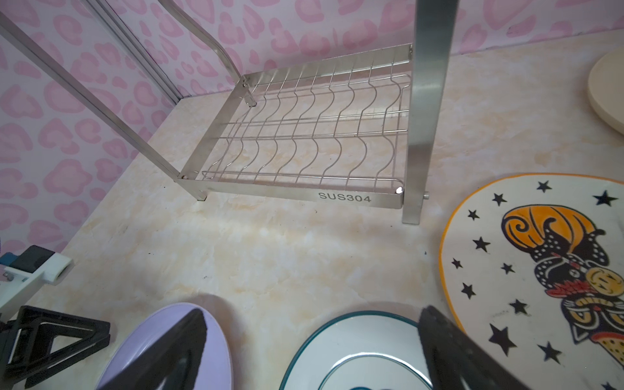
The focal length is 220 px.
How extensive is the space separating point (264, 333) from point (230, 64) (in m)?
0.491

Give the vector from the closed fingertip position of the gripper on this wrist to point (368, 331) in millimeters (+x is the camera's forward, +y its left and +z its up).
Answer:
(129, -60, -79)

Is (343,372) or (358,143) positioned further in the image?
(358,143)

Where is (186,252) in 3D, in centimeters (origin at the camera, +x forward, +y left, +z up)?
(37.7, 21.4, -9.1)

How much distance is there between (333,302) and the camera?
0.864 feet

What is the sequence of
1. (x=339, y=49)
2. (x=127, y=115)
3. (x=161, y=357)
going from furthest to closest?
(x=127, y=115)
(x=339, y=49)
(x=161, y=357)

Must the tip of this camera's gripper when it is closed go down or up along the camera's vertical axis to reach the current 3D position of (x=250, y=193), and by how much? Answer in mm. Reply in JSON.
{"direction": "up", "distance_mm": 55}

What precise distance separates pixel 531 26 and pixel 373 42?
27.0cm

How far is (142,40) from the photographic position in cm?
64.0

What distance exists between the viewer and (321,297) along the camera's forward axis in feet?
0.884

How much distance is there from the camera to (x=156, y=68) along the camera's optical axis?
697 mm

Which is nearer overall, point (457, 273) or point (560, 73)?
point (457, 273)

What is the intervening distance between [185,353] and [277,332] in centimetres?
20.8

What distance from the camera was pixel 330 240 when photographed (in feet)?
1.001

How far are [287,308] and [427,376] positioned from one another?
0.157m

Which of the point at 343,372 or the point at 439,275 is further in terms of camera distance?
the point at 439,275

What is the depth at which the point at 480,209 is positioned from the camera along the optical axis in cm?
24.7

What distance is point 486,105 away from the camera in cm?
33.8

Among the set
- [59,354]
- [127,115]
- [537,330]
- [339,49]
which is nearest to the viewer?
[537,330]

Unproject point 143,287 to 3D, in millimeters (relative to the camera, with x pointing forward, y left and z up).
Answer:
(366, 280, -143)

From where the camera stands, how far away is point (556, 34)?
0.383 metres

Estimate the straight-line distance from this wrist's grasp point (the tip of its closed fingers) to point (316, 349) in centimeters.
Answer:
16.6

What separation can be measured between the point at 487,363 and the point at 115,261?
0.561 meters

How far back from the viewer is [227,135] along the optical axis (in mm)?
526

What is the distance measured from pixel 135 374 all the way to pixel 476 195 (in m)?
0.310

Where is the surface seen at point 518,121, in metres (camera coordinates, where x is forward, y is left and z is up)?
(0.309, -0.296, 0.100)

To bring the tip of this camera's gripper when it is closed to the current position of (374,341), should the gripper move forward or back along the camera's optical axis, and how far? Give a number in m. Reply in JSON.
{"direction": "forward", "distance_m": 0.126}
